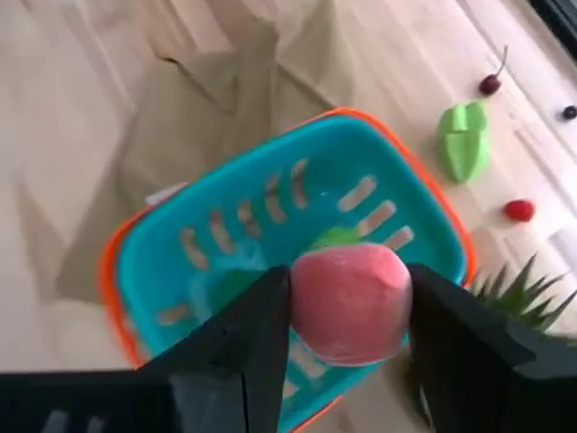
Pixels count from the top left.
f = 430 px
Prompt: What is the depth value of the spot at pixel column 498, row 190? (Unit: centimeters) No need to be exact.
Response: about 43 cm

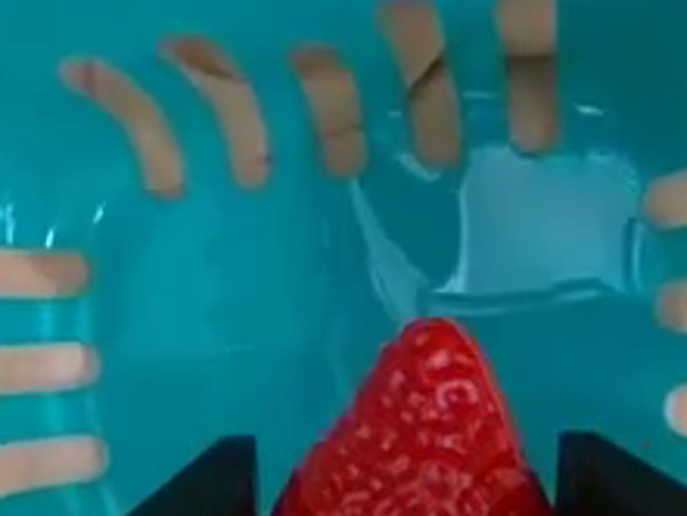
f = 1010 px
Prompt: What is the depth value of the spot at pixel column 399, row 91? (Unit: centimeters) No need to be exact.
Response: about 27 cm

